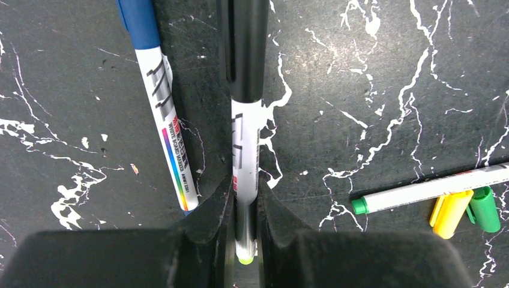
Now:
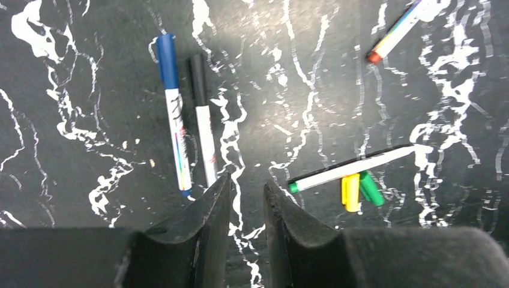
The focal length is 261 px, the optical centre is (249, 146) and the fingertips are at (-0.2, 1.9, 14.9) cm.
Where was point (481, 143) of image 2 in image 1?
out of view
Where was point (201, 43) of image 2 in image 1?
out of view
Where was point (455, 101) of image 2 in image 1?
out of view
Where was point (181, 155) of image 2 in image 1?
[178, 163]
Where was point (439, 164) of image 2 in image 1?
out of view
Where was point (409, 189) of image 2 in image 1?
out of view
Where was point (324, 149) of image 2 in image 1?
[421, 151]
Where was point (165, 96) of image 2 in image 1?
[138, 62]
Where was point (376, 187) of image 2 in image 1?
[494, 206]
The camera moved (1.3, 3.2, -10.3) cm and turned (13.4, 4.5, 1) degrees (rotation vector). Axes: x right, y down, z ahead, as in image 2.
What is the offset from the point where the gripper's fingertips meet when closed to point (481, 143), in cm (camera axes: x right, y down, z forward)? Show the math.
Same point in image 1: out of view, so can't triangulate
Estimated depth ≈ 26.4 cm
Right of the camera ≈ 23.9 cm
Down from the camera ≈ -0.3 cm
Offset = (right, down, depth) - fingertips = (23.9, -0.3, 26.4) - (-0.2, 1.9, 14.9) = (24.1, -2.2, 11.5) cm
Is that point where the fingertips would close? no
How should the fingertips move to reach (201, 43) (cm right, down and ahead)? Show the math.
Same point in image 1: out of view, so can't triangulate
Estimated depth ≈ 20.6 cm
Right of the camera = (x - centre x) × depth / focal length = (201 - 249) × 20.6 / 261 = -3.8 cm
Down from the camera = (y - centre y) × depth / focal length = (43 - 146) × 20.6 / 261 = -8.1 cm
Offset = (right, down, depth) - fingertips = (-3.8, -8.1, 20.6) - (-0.2, 1.9, 14.9) = (-3.6, -10.0, 5.7) cm
Is that point where the fingertips would close? no
